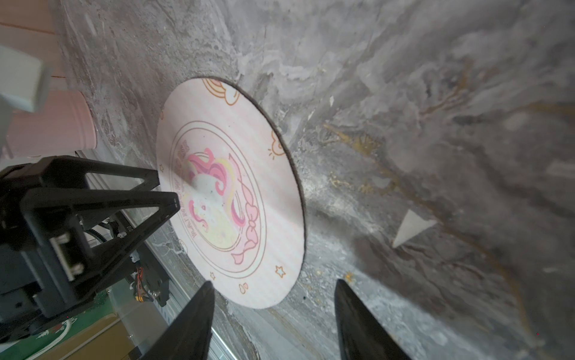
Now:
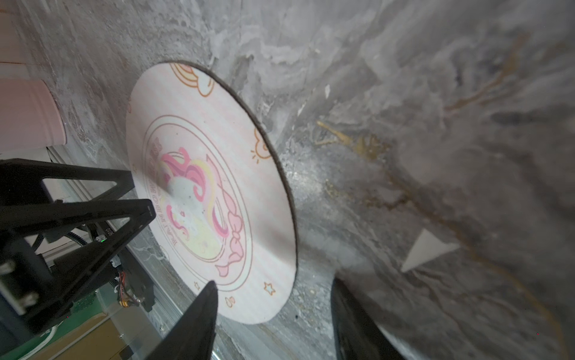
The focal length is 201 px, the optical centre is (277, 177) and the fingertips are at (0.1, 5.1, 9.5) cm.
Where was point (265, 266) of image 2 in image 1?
[277, 251]
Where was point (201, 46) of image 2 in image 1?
[229, 65]
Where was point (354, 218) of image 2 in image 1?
[353, 203]
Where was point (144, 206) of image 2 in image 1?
[171, 198]
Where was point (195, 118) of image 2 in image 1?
[221, 123]
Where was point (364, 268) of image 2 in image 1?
[362, 247]
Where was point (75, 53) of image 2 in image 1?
[115, 69]
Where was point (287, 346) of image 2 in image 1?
[295, 328]
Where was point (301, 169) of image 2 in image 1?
[310, 164]
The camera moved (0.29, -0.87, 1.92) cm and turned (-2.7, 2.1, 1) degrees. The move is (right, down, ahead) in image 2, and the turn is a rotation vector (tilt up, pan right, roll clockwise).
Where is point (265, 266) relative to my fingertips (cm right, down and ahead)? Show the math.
In image 1: (277, 251)
Lens distortion: small
Corrected for the turn = (277, 251) rotated by (2.7, -2.1, -1) degrees = (271, 241)
Shift in y = 241 - 266 = -25 px
Pixels from centre = 241 - 177 = 64 px
Depth = (focal length · move down - pixels from centre · move ahead) / shift = (201 · (-0.87) - 64 · 1.92) / (-25) = (-174.87 - 122.88) / (-25) = -297.75 / (-25) = 11.9 cm
Right of the camera ≈ -0.7 cm
Down from the camera ≈ 4.9 cm
From the fingertips = (right, down, depth) - fingertips = (-0.7, 4.9, 11.9) - (0.1, 5.1, 9.5) = (-0.8, -0.2, 2.4) cm
Between the fingers? no
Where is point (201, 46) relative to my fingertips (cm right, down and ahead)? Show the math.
In image 1: (229, 65)
Lens distortion: small
Corrected for the turn = (229, 65) rotated by (2.7, -2.1, -1) degrees = (218, 52)
Shift in x = 218 - 201 = 17 px
Pixels from centre = 218 - 277 = -59 px
Depth = (focal length · move right - pixels from centre · move ahead) / shift = (201 · 0.29 - (-59) · 1.92) / 17 = (58.29 - (-113.28)) / 17 = 171.57 / 17 = 10.1 cm
Right of the camera ≈ -3.8 cm
Down from the camera ≈ -6.1 cm
From the fingertips = (right, down, depth) - fingertips = (-3.8, -6.1, 10.1) - (0.1, 5.1, 9.5) = (-3.9, -11.2, 0.6) cm
Between the fingers? no
